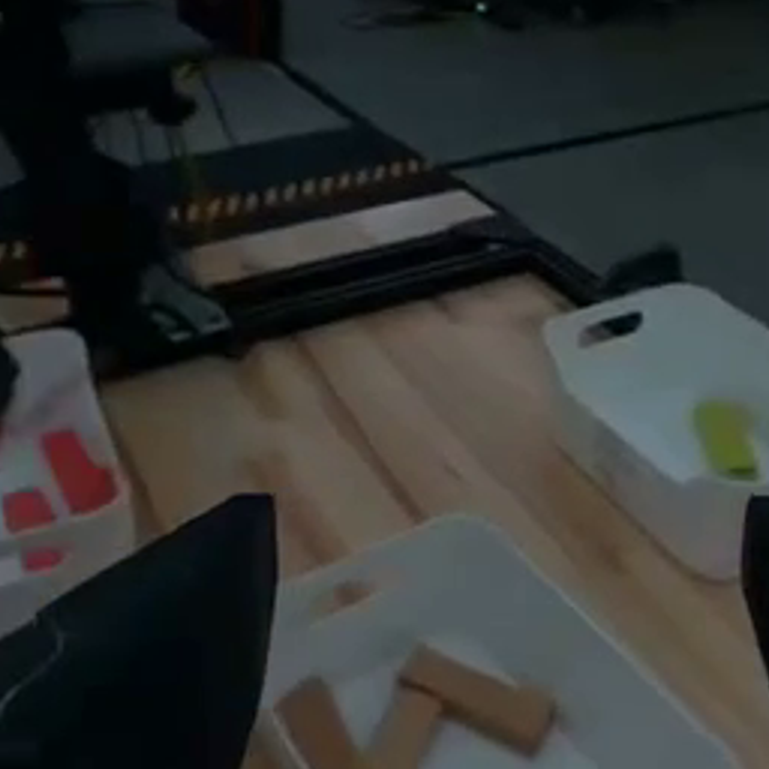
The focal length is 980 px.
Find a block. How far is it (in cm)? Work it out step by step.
Pixel: (500, 707)
Edges: (407, 664), (549, 729)
Size in pixels = √((549 - 407)² + (729 - 664)²) = 156 px
True size ≈ 7.5 cm
Distance from the camera = focal length × true size / size in pixels = 980 × 7.5 / 156 = 47.1 cm
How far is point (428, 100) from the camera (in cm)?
379.0
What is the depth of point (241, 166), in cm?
320.7
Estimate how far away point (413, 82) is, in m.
3.955
